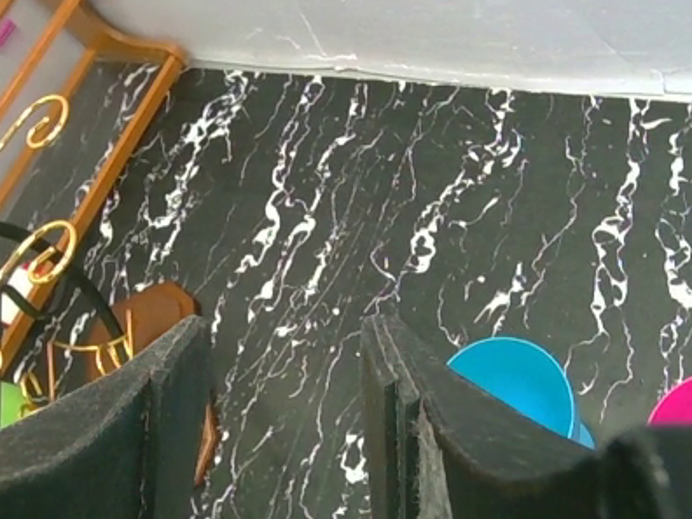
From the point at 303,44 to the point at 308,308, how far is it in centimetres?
30.6

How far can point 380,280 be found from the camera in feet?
2.087

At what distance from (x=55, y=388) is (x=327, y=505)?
0.342 m

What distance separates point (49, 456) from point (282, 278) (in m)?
0.608

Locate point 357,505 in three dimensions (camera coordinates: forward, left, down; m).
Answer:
(0.562, -0.009, 0.200)

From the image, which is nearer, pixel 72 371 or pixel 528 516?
pixel 528 516

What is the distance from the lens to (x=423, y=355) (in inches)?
4.52

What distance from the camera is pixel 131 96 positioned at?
87.3cm

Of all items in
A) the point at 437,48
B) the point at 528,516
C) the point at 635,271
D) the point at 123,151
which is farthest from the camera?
the point at 123,151

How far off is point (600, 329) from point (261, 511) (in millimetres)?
321

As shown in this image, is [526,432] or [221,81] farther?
[221,81]

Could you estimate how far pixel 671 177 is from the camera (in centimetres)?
57.3

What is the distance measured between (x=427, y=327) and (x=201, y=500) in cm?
25.5

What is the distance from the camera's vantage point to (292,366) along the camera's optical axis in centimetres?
63.5

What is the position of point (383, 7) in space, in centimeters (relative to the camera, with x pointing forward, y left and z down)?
(65.9, -3.6, -24.3)

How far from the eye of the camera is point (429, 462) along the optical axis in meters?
0.090

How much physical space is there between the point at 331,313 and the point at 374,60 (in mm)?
282

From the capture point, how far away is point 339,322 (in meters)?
0.634

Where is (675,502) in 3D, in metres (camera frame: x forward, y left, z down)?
(0.039, -0.018, 0.014)

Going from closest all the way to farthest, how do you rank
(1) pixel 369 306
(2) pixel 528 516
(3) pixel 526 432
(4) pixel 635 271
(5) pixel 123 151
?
(2) pixel 528 516 → (3) pixel 526 432 → (4) pixel 635 271 → (1) pixel 369 306 → (5) pixel 123 151

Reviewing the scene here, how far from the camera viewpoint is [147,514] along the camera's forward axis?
3.93 inches

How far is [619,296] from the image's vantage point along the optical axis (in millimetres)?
551

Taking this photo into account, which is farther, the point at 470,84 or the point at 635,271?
the point at 470,84
